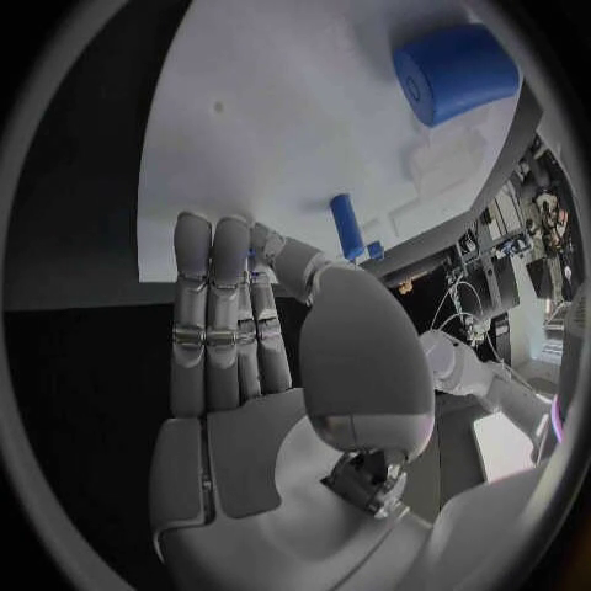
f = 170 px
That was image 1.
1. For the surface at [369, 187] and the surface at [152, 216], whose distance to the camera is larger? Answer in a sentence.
It would be the surface at [369, 187].
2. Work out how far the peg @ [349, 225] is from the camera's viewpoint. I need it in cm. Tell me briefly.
Somewhere near 10.6 centimetres.
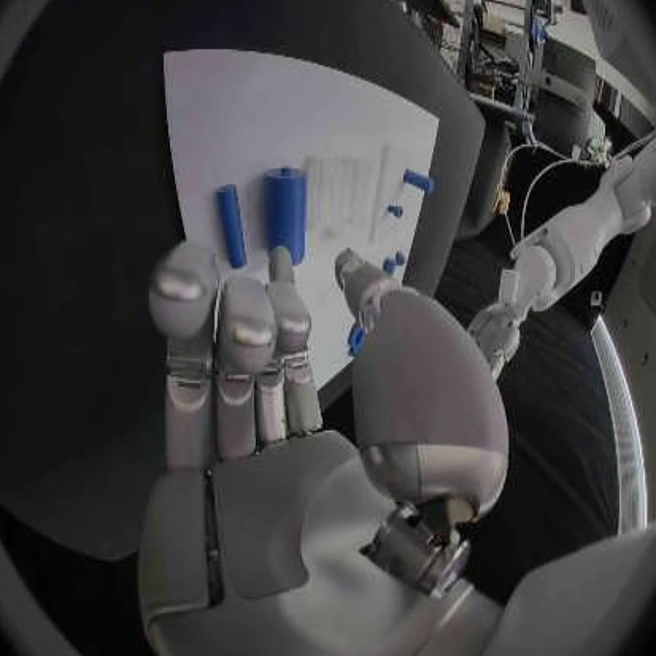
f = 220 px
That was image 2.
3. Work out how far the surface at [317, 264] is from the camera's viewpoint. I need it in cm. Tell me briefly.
Looks like 23.5 centimetres.
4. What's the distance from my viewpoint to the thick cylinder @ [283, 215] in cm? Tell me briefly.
Around 14.1 centimetres.
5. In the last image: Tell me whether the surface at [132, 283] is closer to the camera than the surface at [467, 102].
yes
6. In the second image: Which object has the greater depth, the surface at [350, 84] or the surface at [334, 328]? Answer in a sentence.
The farther one is the surface at [334, 328].
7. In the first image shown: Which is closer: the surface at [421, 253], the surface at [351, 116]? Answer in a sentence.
The nearer one is the surface at [351, 116].
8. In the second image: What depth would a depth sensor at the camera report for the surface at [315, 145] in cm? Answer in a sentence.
It's roughly 15.9 centimetres from the lens.
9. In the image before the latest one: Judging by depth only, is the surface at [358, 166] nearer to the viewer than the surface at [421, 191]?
yes
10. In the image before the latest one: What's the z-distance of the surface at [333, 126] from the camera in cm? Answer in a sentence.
The depth is 7.2 centimetres.
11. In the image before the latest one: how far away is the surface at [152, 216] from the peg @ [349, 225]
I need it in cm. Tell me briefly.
About 13.9 centimetres apart.
